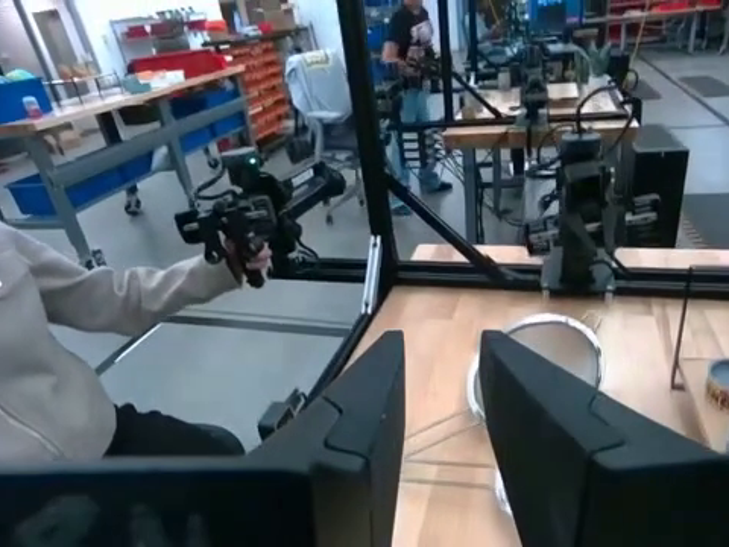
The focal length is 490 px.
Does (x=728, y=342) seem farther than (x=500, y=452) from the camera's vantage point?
Yes

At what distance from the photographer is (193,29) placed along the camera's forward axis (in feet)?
13.479

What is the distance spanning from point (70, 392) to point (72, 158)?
2946 millimetres

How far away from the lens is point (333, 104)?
3.001 metres

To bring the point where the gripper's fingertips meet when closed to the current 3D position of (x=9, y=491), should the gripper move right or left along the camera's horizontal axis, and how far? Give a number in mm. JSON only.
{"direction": "left", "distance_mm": 43}

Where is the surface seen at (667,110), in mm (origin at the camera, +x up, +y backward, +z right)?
(1392, -3974, 2583)

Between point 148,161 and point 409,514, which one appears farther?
point 148,161

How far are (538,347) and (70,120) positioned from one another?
2870 millimetres

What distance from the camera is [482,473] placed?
563mm

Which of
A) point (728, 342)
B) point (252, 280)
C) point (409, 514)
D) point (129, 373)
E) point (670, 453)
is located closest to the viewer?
point (670, 453)

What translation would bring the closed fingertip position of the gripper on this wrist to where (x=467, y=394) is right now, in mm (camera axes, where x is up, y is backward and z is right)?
(-149, -566, 125)

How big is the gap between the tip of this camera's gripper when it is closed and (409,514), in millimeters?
492

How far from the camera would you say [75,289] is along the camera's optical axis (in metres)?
0.838

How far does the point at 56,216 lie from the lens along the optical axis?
2795 millimetres

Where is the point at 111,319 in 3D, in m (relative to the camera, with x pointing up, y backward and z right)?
(-0.080, -0.879, -0.434)

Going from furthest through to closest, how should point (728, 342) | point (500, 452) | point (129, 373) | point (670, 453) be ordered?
point (129, 373) > point (728, 342) > point (500, 452) > point (670, 453)

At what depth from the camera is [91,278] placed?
2.824 feet

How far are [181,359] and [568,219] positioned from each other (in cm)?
186.2

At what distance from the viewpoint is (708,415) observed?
52.0 cm

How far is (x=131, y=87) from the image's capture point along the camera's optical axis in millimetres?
3348

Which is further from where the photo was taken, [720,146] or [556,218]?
[720,146]

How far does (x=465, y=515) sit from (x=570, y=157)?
50.0 centimetres

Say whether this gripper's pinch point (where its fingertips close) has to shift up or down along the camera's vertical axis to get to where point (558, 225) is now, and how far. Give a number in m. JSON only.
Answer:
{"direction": "up", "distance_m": 0.087}

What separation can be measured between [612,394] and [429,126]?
158.6cm

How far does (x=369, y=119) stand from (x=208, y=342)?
163.1 cm

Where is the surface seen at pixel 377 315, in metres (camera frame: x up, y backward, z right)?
(-0.077, -0.908, 0.026)

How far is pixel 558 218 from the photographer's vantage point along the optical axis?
0.683 m
